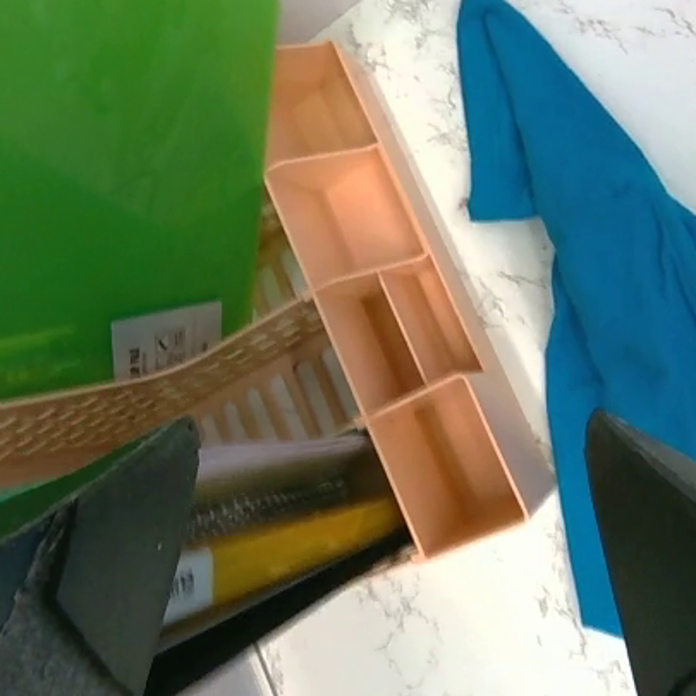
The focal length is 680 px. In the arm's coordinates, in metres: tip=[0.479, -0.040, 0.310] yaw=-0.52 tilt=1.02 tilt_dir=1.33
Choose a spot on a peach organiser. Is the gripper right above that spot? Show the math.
Peach organiser: at (365, 335)
Going straight down, the gripper lands at: (591, 408)
Gap right in the image ≈ -0.122 m
Gap up in the image ≈ 0.044 m
Image right, in the arm's axes = (cos(yaw), sin(yaw)) = (cos(-0.52), sin(-0.52)) = (0.868, -0.497)
Image up, in the arm's axes = (-sin(yaw), cos(yaw)) = (0.497, 0.868)
Move = gap right × image right + gap up × image up = -0.122 × (0.868, -0.497) + 0.044 × (0.497, 0.868) = (-0.084, 0.099) m
New position = tip + move = (0.479, -0.040) + (-0.084, 0.099) = (0.395, 0.059) m
Distance to move = √((-0.084)² + 0.099²) = 0.130 m
Lined up (within 0.02 m)? 0.130 ≥ 0.02, so no
